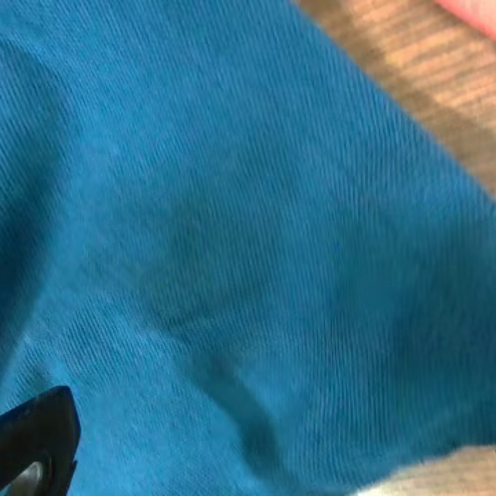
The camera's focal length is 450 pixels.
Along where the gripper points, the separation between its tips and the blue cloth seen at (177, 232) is 28 mm.
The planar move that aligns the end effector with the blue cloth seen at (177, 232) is 29 mm left and 29 mm up.
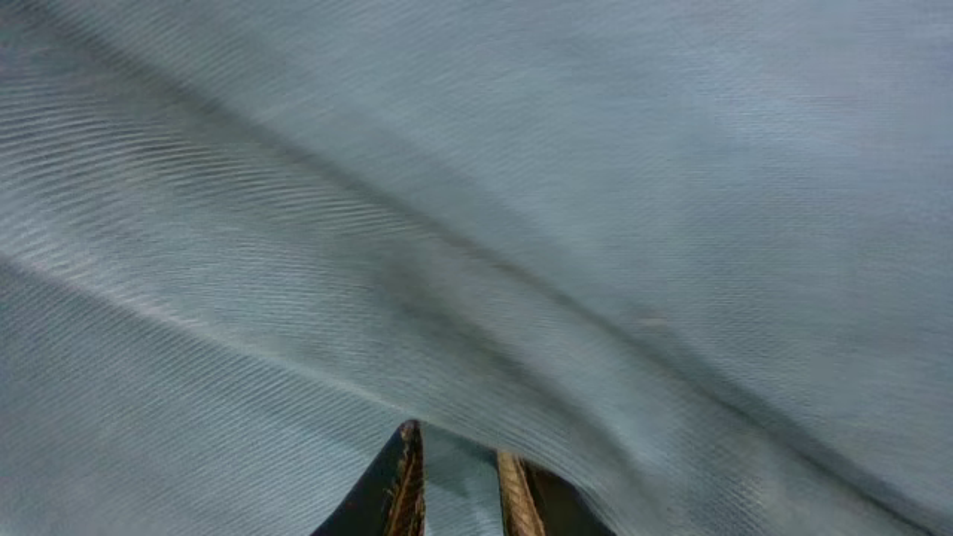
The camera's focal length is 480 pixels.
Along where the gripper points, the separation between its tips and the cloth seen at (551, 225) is 14 mm.
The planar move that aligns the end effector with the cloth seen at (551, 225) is 15 mm right and 41 mm up.
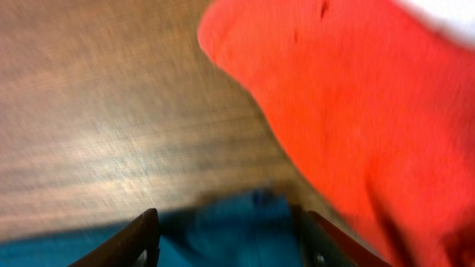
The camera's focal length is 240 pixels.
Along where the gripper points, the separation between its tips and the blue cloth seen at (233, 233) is 7 mm.
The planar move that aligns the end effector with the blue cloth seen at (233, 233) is 1 mm left and 14 mm down.
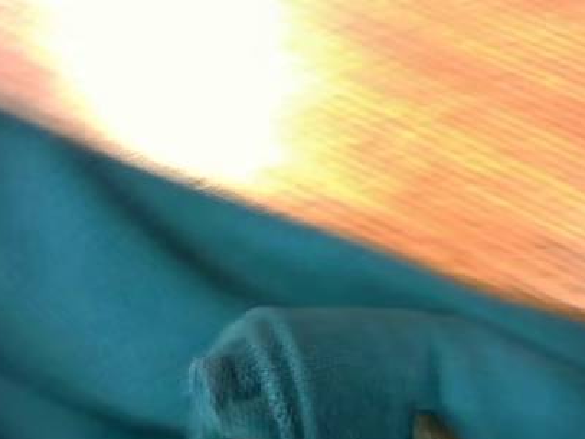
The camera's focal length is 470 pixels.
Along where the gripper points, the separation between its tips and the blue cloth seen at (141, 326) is 32 mm.
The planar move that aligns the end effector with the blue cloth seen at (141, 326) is 57 mm left and 4 mm up.
